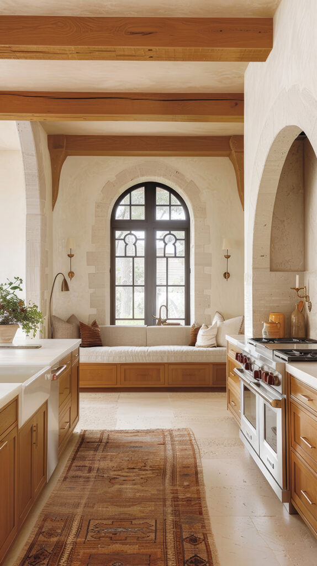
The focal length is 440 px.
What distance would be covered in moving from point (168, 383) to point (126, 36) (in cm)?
400

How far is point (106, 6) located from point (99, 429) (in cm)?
350

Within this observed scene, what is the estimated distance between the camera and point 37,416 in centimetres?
252

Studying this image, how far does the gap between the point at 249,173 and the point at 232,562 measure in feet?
10.1

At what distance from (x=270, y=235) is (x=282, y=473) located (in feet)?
6.71

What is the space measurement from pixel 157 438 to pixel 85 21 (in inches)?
133

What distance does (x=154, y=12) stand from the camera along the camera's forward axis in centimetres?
313

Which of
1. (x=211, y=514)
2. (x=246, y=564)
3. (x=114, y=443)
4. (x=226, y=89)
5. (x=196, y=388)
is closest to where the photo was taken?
(x=246, y=564)

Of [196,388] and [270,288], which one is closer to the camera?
[270,288]

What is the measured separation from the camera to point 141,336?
6.38 meters

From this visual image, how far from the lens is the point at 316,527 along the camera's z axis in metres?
2.09

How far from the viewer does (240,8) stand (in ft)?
10.3

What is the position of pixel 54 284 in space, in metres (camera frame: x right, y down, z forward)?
(-1.52, 0.02, 6.48)

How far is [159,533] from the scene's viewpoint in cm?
238

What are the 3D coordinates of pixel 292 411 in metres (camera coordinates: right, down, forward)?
(0.75, 0.72, 2.49)

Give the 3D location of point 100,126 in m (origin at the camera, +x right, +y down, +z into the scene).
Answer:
(-0.76, -2.06, 5.83)

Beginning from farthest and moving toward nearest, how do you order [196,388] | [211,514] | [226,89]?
1. [196,388]
2. [226,89]
3. [211,514]

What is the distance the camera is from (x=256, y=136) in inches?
149

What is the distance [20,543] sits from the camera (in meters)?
2.28

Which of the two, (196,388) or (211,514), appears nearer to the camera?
(211,514)

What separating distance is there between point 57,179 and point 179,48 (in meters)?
3.57

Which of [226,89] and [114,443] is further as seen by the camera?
[226,89]

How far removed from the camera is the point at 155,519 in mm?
2535
